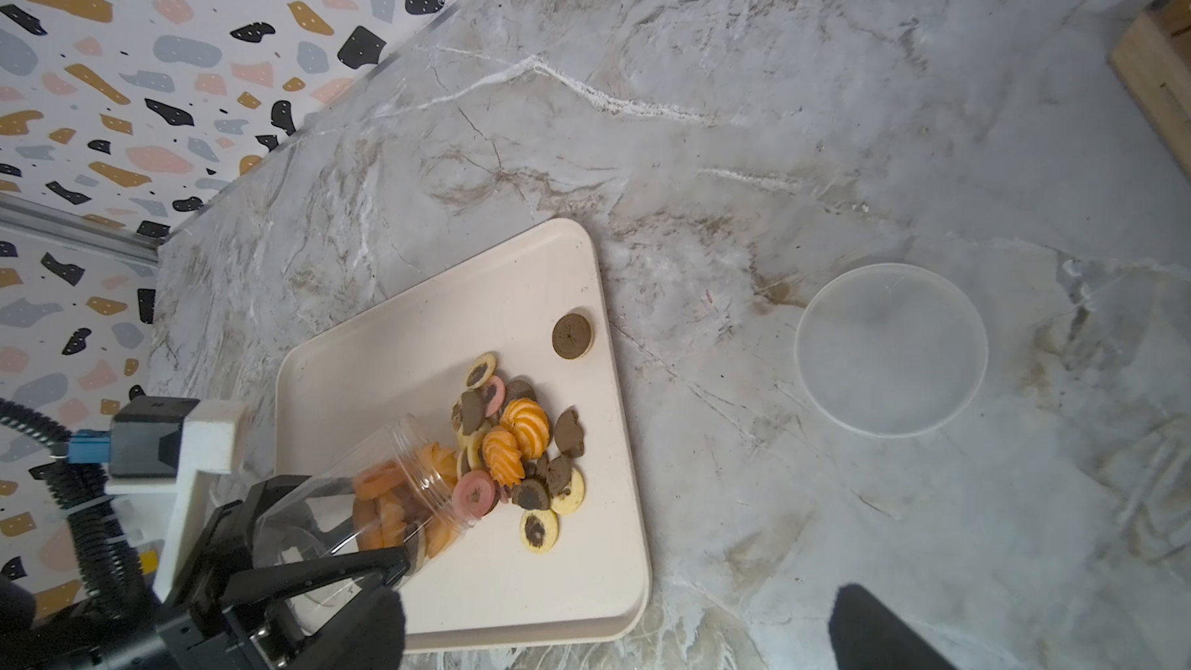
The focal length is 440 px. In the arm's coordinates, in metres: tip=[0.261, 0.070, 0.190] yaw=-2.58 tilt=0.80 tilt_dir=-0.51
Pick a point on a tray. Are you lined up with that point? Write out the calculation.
Tray: pixel (386, 366)
Spot straight below the gripper: (759, 522)
Gap right in the image ≈ -0.321 m
Gap up in the image ≈ 0.108 m
Image right, in the arm's axes = (cos(yaw), sin(yaw)) = (cos(-2.58), sin(-2.58)) = (-0.846, -0.533)
Image up, in the arm's axes = (-sin(yaw), cos(yaw)) = (0.533, -0.846)
Move = gap right * image right + gap up * image up = -0.321 * (-0.846, -0.533) + 0.108 * (0.533, -0.846) = (0.329, 0.080) m
New position = tip + move = (0.261, 0.070) + (0.329, 0.080) = (0.590, 0.150) m
Length of the move = sqrt(0.329^2 + 0.080^2) = 0.339 m
Lined up (within 0.02 m)? 0.339 >= 0.02, so no
